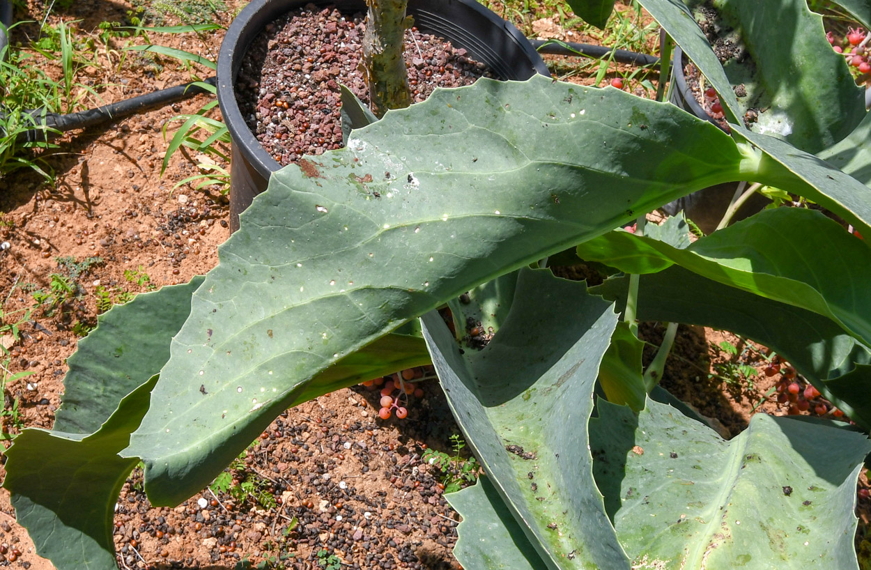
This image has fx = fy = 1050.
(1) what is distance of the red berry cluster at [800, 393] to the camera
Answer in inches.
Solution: 43
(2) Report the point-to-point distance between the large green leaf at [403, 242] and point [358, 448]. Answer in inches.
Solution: 17
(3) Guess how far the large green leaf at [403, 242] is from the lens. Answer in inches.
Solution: 29
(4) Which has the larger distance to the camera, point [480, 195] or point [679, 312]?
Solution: point [679, 312]
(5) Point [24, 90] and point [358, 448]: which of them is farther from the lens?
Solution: point [24, 90]
